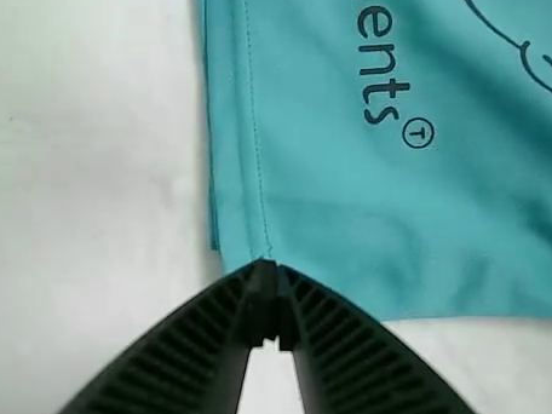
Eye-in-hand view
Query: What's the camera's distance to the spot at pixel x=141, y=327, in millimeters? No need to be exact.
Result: 215 millimetres
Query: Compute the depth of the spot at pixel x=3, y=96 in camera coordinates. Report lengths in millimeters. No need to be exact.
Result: 222 millimetres
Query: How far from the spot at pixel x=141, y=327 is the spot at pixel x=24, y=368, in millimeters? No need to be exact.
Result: 49 millimetres
